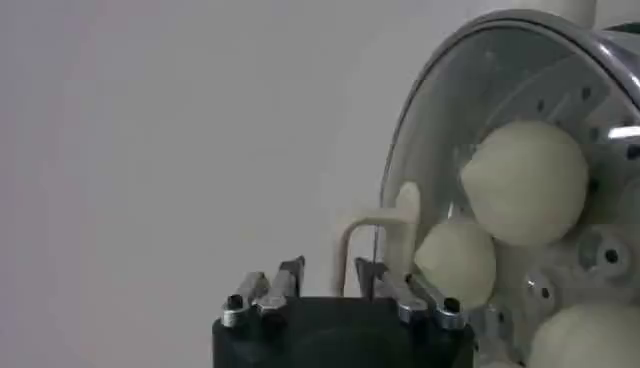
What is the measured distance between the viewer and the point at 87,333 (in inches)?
21.18

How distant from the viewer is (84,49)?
0.482 m

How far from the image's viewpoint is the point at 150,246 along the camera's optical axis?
52.7 cm

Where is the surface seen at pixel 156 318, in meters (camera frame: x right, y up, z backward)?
(-0.267, -0.222, -0.542)

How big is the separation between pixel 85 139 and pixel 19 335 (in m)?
0.338

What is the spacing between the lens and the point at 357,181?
53.7cm

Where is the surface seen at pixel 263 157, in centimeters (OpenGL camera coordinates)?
(-8.6, 4.2, -52.2)

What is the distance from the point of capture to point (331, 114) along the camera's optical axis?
52.1 cm

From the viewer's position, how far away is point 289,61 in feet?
1.662

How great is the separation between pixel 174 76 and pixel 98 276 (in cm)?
34.1

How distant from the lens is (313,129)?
52.2 centimetres

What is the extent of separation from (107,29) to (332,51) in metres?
0.333

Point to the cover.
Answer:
(480,120)

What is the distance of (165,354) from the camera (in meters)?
0.553

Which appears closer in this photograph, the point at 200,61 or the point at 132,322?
the point at 200,61

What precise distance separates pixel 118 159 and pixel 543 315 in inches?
21.77

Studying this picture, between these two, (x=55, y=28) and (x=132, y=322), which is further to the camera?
(x=132, y=322)
